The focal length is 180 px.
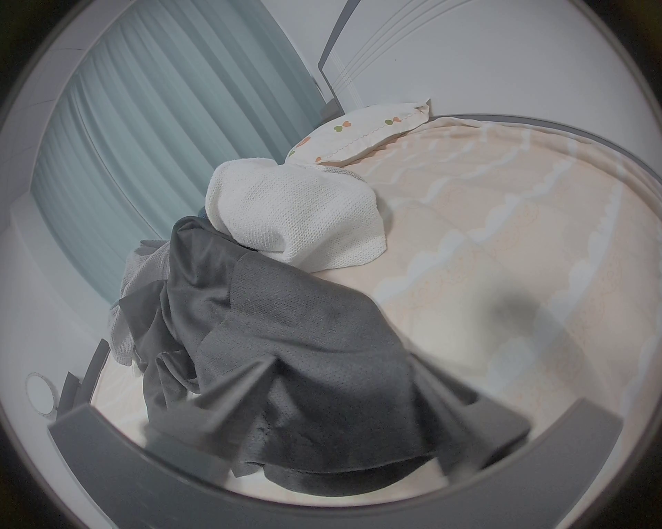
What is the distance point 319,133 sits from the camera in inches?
15.85

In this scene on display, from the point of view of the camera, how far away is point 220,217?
150 mm

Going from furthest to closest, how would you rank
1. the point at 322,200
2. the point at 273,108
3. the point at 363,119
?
the point at 273,108 → the point at 363,119 → the point at 322,200

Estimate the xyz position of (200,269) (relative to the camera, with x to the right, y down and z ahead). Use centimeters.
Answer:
(-12.4, 0.5, 14.8)

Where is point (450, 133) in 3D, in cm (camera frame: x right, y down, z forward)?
(23.6, -25.9, 26.1)

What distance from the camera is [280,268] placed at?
0.397 feet

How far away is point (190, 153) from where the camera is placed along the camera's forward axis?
0.946 meters

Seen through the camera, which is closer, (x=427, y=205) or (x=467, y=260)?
(x=467, y=260)

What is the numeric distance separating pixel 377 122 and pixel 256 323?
0.499m

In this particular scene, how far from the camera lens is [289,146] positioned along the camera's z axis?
114.0 centimetres

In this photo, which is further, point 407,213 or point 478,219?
point 407,213

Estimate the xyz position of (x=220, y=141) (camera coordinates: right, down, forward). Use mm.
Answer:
(-764, -862, 969)

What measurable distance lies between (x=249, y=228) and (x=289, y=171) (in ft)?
0.197

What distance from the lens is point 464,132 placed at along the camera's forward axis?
235mm

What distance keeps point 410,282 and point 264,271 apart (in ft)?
0.326

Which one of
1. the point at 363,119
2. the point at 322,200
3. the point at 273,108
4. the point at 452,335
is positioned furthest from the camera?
the point at 273,108

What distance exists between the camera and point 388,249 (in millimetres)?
145

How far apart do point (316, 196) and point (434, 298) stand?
0.359 feet

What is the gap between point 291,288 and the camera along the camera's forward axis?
11.1 centimetres

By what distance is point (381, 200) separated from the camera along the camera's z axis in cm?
19.3

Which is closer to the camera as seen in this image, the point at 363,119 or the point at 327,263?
the point at 327,263

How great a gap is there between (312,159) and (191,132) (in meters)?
1.239

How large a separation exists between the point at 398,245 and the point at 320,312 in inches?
3.36
